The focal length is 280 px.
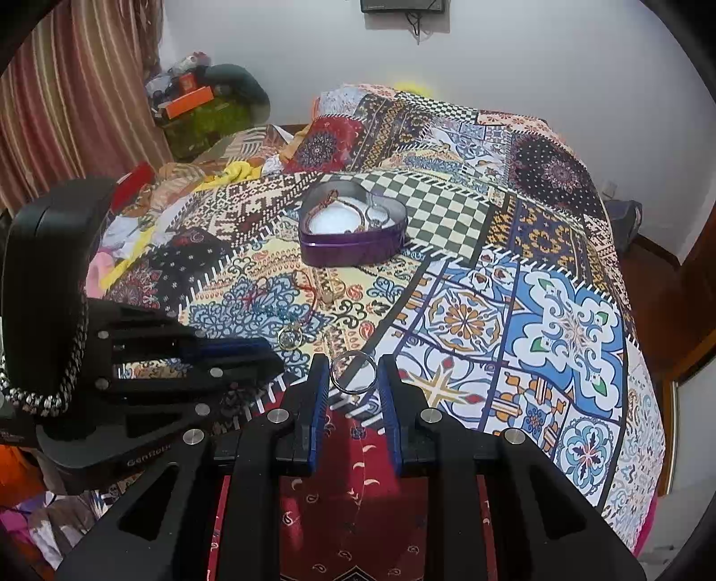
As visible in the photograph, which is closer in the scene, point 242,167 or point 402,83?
point 242,167

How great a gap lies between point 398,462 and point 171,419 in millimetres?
93

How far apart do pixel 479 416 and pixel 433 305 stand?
9.7cm

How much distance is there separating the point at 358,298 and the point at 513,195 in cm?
25.6

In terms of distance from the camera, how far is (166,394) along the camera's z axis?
9.9 cm

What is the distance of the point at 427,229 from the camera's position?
0.261 meters

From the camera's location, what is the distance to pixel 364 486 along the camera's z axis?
4.06 inches

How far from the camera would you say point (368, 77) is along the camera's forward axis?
1109 millimetres

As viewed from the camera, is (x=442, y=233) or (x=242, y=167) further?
(x=242, y=167)

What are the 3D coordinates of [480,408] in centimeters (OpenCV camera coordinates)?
(7.2, 6.2, 13.1)

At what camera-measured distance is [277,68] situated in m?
1.180

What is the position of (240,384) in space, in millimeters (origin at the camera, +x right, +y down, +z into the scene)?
(-59, 49, 138)

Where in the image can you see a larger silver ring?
(354,378)

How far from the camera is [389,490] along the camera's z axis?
100 mm

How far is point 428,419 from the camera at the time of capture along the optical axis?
7.6cm

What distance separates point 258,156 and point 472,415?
41.18 inches

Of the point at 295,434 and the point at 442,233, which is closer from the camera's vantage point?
the point at 295,434

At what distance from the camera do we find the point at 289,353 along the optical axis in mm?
177
